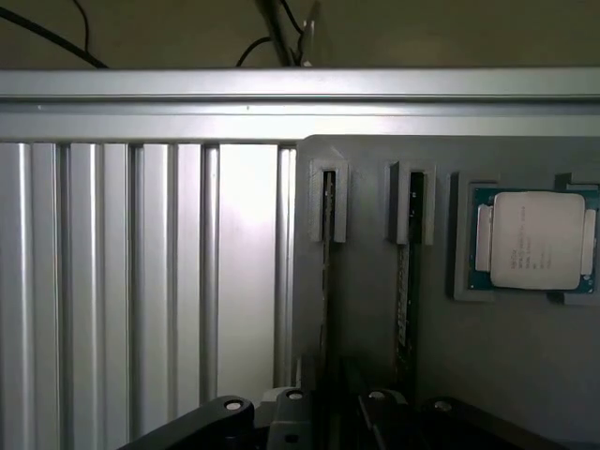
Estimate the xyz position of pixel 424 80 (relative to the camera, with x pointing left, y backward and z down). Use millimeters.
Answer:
(-61, -180, -73)

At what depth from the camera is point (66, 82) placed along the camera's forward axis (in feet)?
0.635

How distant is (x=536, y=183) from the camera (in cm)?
16.6

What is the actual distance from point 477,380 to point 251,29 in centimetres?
108.1

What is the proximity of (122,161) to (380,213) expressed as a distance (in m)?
0.136

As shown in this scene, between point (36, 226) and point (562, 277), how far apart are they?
26.2cm

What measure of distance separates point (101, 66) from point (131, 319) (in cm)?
31.8

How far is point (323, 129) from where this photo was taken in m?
0.185

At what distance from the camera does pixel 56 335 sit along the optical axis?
20.0 cm

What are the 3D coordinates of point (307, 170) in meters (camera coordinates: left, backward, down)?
(-0.004, -0.175, -0.028)

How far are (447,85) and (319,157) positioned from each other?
0.073 metres

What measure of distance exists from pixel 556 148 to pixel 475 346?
0.325 ft

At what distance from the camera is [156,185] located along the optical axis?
19.4 cm

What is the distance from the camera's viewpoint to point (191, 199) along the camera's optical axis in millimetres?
193

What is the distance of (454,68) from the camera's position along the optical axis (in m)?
0.179

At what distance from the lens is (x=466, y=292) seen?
0.540ft

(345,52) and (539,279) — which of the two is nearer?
(539,279)

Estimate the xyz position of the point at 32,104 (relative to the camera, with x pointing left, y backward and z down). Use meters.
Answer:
(0.145, -0.199, -0.068)

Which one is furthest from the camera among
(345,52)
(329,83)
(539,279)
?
(345,52)

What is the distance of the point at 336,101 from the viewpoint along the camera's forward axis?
0.610 feet

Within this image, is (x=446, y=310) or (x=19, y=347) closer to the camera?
(x=446, y=310)

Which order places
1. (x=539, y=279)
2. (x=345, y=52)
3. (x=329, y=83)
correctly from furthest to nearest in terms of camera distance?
(x=345, y=52) → (x=329, y=83) → (x=539, y=279)

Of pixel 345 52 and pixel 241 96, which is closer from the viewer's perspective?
pixel 241 96
